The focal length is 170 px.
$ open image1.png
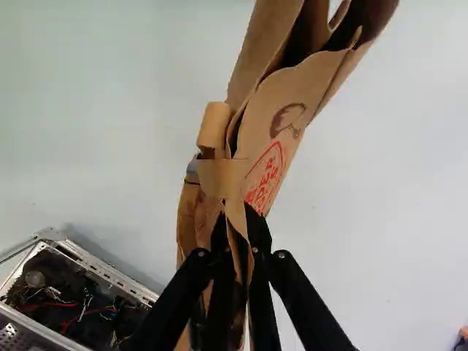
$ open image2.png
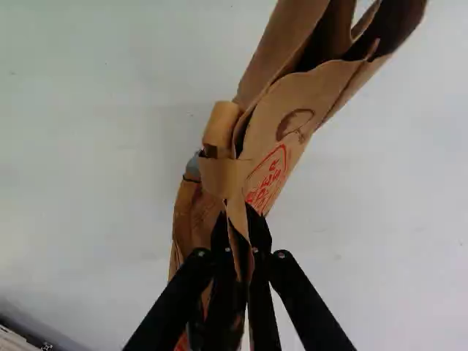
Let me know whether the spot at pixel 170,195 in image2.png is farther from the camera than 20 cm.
Yes
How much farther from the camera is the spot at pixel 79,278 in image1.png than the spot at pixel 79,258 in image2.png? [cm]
13.1 cm
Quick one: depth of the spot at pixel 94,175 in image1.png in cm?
58.4 cm
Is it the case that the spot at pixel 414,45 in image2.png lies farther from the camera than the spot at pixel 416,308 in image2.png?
No
